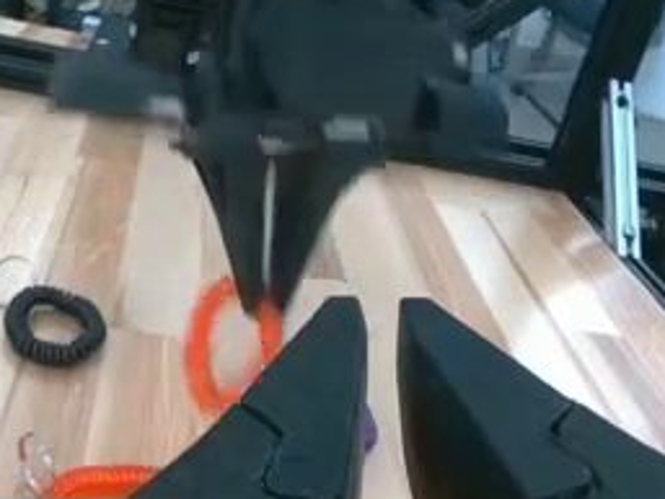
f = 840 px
Of the point at column 353, row 218 and the point at column 404, row 102, the one in front from the camera's view is the point at column 404, row 102.
The estimated depth of the point at column 296, row 91 from the camera is 283 mm.
The distance of the point at column 371, row 73 from the point at column 296, row 91 is about 26 mm.
From the viewpoint of this photo, the point at column 371, row 73 is 280 mm away.
Of the point at column 37, row 60 and the point at column 125, row 303, the camera is closer to the point at column 125, row 303.
Seen from the camera, the point at column 448, row 226 lies at a depth of 612 mm.
